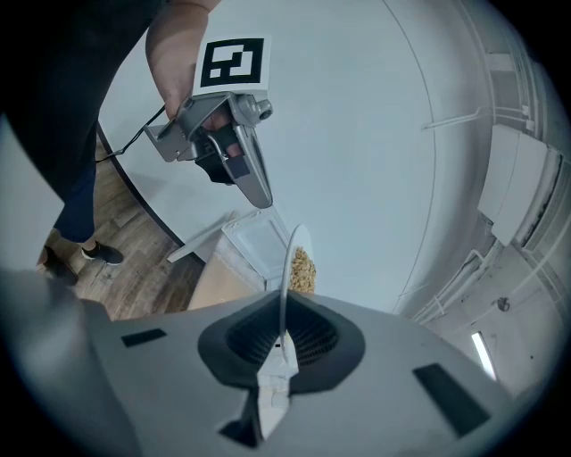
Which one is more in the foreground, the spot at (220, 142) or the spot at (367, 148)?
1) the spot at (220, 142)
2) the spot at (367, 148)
1
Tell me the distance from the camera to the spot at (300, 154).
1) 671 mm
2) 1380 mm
1
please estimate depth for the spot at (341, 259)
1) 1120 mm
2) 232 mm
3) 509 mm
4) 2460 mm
1
